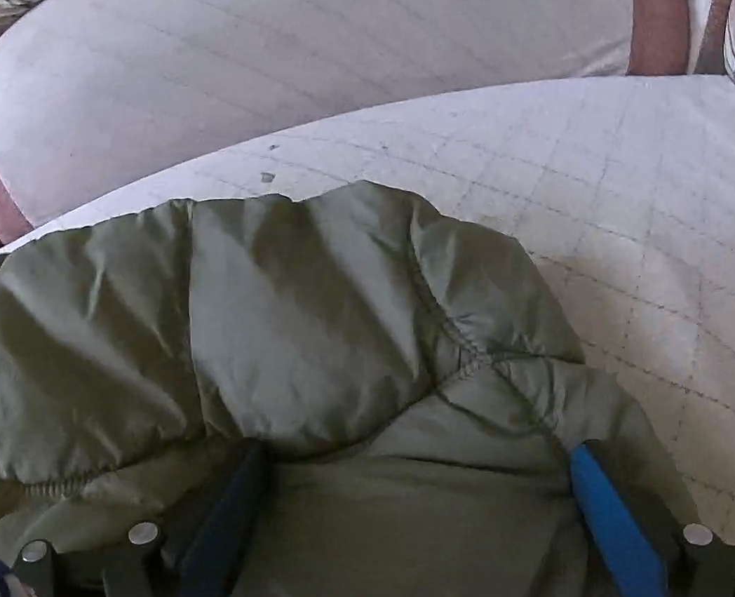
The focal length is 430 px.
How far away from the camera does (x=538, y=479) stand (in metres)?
0.100

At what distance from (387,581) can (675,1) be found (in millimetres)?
506

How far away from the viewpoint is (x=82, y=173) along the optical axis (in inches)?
12.81

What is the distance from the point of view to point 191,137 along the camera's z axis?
32.5cm

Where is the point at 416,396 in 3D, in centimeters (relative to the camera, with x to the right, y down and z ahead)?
(1.3, 2.6, 11.3)

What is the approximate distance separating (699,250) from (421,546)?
8.20 inches

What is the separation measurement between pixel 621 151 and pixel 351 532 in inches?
10.75

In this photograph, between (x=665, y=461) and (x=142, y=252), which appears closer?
(x=665, y=461)

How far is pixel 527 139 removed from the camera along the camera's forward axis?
257 millimetres

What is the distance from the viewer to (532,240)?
201 millimetres

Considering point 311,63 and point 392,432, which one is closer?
point 392,432

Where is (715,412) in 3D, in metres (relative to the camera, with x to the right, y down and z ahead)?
(0.143, 0.046, 0.131)

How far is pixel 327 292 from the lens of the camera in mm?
116

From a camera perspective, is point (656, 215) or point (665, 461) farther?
point (656, 215)

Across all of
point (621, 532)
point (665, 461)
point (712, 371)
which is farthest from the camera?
point (712, 371)

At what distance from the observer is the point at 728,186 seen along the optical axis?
207 mm

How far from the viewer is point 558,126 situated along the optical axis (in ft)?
0.869

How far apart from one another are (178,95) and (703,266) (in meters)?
0.383

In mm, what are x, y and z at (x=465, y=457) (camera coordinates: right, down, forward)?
(25, 41, 105)

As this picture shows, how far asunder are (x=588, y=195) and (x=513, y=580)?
206 mm

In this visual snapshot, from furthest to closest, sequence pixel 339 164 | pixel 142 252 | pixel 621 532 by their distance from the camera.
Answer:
1. pixel 339 164
2. pixel 142 252
3. pixel 621 532

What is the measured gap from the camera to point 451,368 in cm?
11.4

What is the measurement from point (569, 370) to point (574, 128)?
0.226 meters
